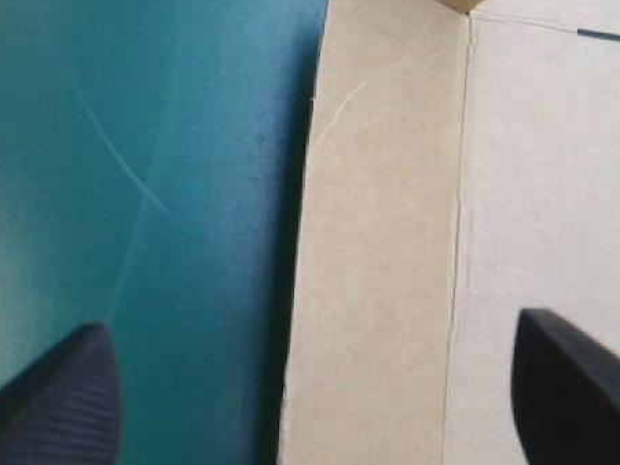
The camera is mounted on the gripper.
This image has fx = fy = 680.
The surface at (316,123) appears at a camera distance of 329 mm.
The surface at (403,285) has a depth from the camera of 334 mm.
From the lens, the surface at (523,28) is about 352 mm away.
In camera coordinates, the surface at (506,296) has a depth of 343 mm.
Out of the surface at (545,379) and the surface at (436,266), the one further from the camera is the surface at (436,266).
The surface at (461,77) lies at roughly 346 mm from the camera.
